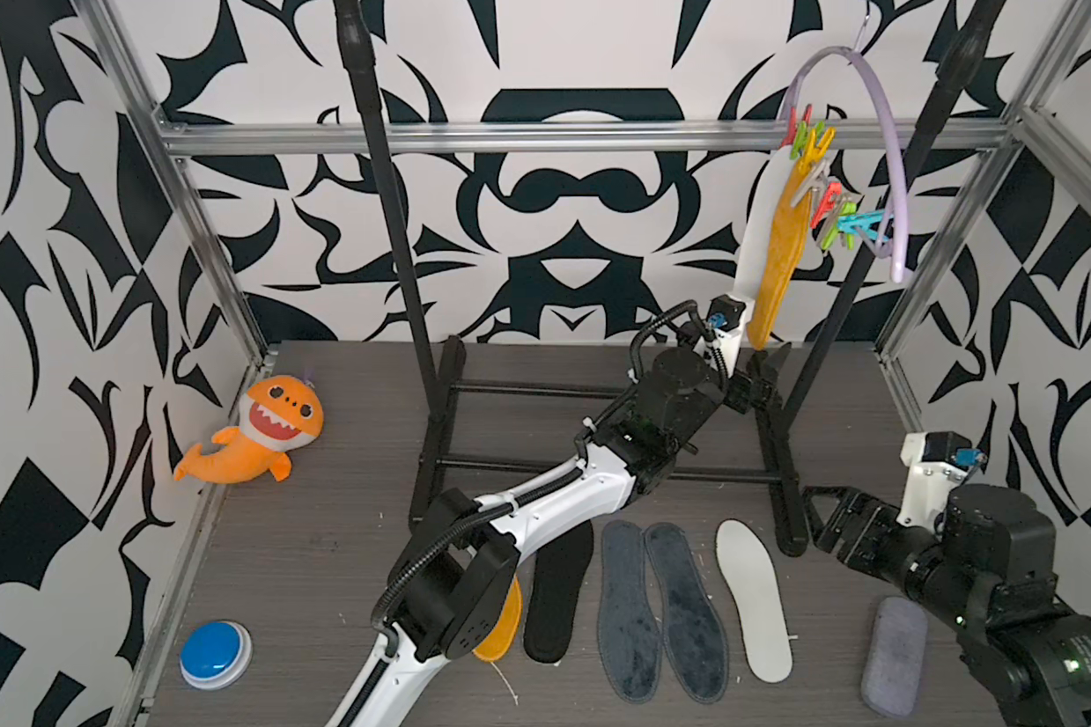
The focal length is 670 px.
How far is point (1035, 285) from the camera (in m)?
0.918
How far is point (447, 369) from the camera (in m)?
1.164
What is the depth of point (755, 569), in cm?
95.4
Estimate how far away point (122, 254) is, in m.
0.899
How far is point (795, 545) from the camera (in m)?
0.963
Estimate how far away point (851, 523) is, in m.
0.612
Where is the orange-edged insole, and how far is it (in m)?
(747, 561), 0.960 m
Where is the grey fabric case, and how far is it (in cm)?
(895, 664), 83.7 cm
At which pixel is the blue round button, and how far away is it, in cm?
(218, 651), 86.3 cm
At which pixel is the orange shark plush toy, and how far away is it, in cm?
(276, 414), 102.5 cm
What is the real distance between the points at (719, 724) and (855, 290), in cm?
56.7
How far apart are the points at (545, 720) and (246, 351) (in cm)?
85.9
